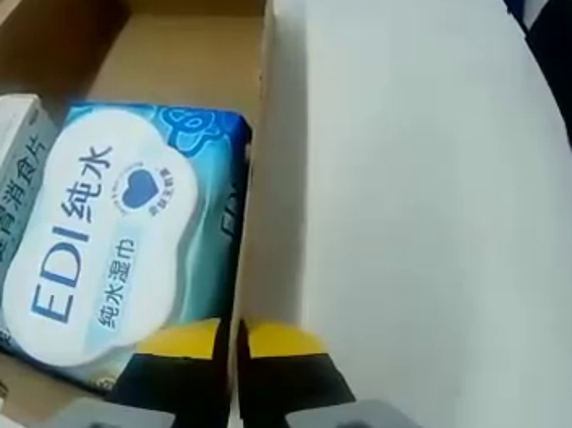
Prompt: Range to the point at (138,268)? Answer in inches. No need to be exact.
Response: 4 in.

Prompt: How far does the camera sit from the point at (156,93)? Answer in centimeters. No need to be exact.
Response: 21 cm.

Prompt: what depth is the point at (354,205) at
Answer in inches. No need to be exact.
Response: 8 in.

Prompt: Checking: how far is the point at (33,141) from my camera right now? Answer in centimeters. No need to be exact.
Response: 14 cm.

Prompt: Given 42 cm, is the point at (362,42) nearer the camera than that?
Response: Yep.

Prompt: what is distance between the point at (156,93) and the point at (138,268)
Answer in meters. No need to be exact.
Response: 0.15 m.

